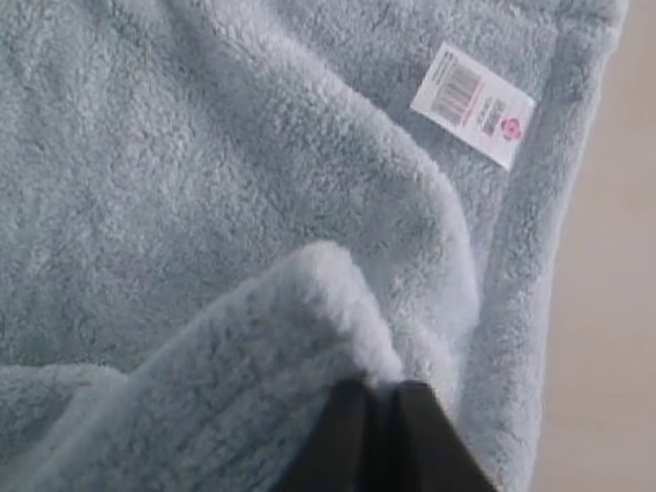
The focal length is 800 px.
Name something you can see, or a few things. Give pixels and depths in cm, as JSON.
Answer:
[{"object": "towel", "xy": [114, 166], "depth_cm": 30.5}, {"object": "white label", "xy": [473, 106], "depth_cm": 31.4}]

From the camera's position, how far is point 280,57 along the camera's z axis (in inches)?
12.11

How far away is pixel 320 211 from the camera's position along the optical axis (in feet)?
0.974

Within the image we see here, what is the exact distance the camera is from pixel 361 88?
0.311m

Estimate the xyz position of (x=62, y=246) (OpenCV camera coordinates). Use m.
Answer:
(-0.096, 0.000, 0.300)

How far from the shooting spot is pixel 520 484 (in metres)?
0.286

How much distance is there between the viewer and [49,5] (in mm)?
319

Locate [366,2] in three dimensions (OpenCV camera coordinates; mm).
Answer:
(15, -98, 321)

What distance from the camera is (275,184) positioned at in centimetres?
30.1

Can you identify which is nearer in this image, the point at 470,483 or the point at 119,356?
the point at 470,483

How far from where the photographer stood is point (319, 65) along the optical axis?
309 mm

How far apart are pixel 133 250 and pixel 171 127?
0.160ft

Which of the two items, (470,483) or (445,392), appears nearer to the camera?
(470,483)

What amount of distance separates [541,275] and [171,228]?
0.140 m

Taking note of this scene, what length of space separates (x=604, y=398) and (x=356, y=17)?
0.579ft

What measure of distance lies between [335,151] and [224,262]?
0.058 m

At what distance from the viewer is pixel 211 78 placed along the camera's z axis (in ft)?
1.011
